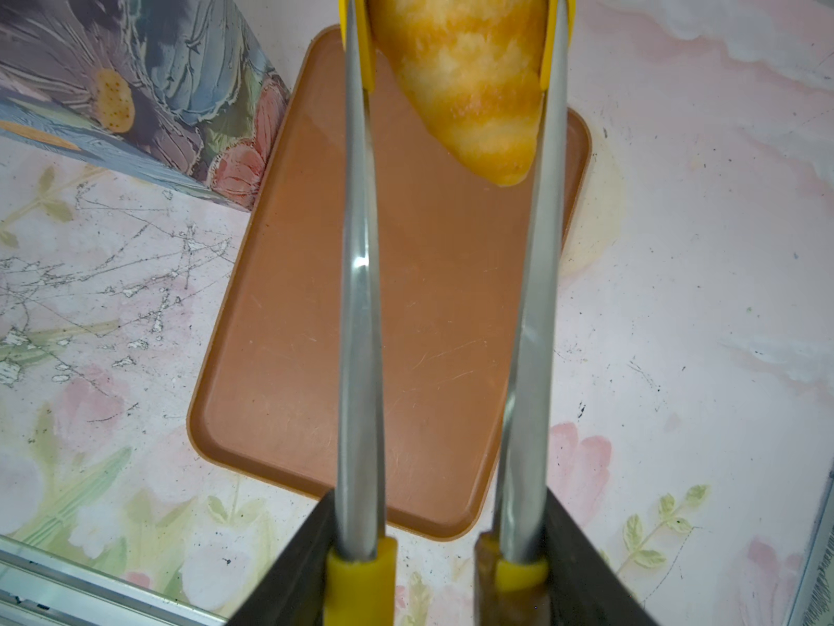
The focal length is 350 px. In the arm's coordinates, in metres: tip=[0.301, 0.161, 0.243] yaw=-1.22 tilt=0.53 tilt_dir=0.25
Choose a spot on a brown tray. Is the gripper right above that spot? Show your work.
Brown tray: at (425, 352)
Where the gripper would land: (419, 383)
Gap right in the picture ≈ 0.005 m
Gap up in the picture ≈ 0.026 m
Picture right, in the arm's axes = (cos(yaw), sin(yaw)) = (cos(-1.22), sin(-1.22)) = (0.344, -0.939)
Picture up, in the arm's axes = (-sin(yaw), cos(yaw)) = (0.939, 0.344)
Move = gap right × picture right + gap up × picture up = 0.005 × (0.344, -0.939) + 0.026 × (0.939, 0.344) = (0.026, 0.004) m
Target = tip + move = (0.301, 0.161) + (0.026, 0.004) = (0.327, 0.165) m
Length of the move = √(0.026² + 0.004²) = 0.026 m
Lined up (within 0.02 m)? 0.026 ≥ 0.02, so no
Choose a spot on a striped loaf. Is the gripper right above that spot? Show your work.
Striped loaf: at (471, 81)
Where the gripper would land: (419, 383)
Gap right in the picture ≈ 0.009 m
Gap up in the picture ≈ 0.110 m
Picture right, in the arm's axes = (cos(yaw), sin(yaw)) = (cos(-1.22), sin(-1.22)) = (0.344, -0.939)
Picture up, in the arm's axes = (-sin(yaw), cos(yaw)) = (0.939, 0.344)
Move = gap right × picture right + gap up × picture up = 0.009 × (0.344, -0.939) + 0.110 × (0.939, 0.344) = (0.106, 0.029) m
Target = tip + move = (0.301, 0.161) + (0.106, 0.029) = (0.407, 0.190) m
Length of the move = √(0.106² + 0.029²) = 0.110 m
Lined up (within 0.02 m)? 0.110 ≥ 0.02, so no
